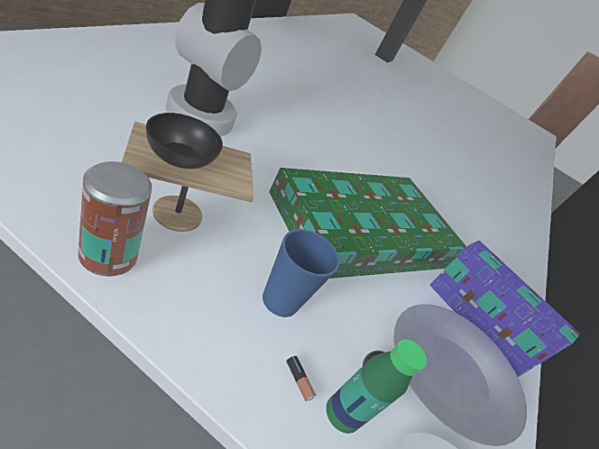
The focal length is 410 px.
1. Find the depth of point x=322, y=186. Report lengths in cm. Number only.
68.6
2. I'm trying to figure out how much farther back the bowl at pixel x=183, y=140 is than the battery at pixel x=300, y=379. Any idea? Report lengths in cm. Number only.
7.3
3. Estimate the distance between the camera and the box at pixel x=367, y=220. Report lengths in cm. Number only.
66.6
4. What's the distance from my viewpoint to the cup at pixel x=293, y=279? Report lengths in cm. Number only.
46.7
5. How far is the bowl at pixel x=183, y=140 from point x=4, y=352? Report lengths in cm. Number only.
92.2
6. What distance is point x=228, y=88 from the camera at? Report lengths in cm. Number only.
71.2
